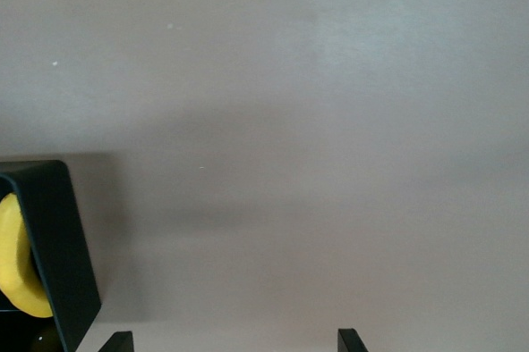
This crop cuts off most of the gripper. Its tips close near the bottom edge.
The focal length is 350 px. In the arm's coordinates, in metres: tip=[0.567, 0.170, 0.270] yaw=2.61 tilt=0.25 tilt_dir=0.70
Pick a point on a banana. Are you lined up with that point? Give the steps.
Banana: at (11, 257)
Where the gripper would land: (266, 183)
Offset right in the picture: about -0.324 m
Offset up in the picture: about -0.091 m
Picture right, in the arm's axes = (cos(yaw), sin(yaw)) = (cos(2.61), sin(2.61)) = (-0.862, 0.507)
Picture up, in the arm's axes = (-sin(yaw), cos(yaw)) = (-0.507, -0.862)
Move = offset right * picture right + offset up * picture up = -0.324 * (-0.862, 0.507) + (-0.091) * (-0.507, -0.862) = (0.325, -0.086) m
New position = tip + move = (0.567, 0.170) + (0.325, -0.086) = (0.892, 0.084) m
Distance to move = sqrt(0.325^2 + (-0.086)^2) = 0.336 m
Lined up (within 0.02 m)? 0.336 >= 0.02, so no
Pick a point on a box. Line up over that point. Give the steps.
Box: at (55, 254)
Where the gripper would land: (266, 183)
Offset right in the picture: about -0.235 m
Offset up in the picture: about -0.065 m
Picture right, in the arm's axes = (cos(yaw), sin(yaw)) = (cos(2.61), sin(2.61)) = (-0.862, 0.507)
Picture up, in the arm's axes = (-sin(yaw), cos(yaw)) = (-0.507, -0.862)
Move = offset right * picture right + offset up * picture up = -0.235 * (-0.862, 0.507) + (-0.065) * (-0.507, -0.862) = (0.236, -0.063) m
New position = tip + move = (0.567, 0.170) + (0.236, -0.063) = (0.803, 0.107) m
Distance to move = sqrt(0.236^2 + (-0.063)^2) = 0.244 m
Already lined up (within 0.02 m)? 0.244 >= 0.02, so no
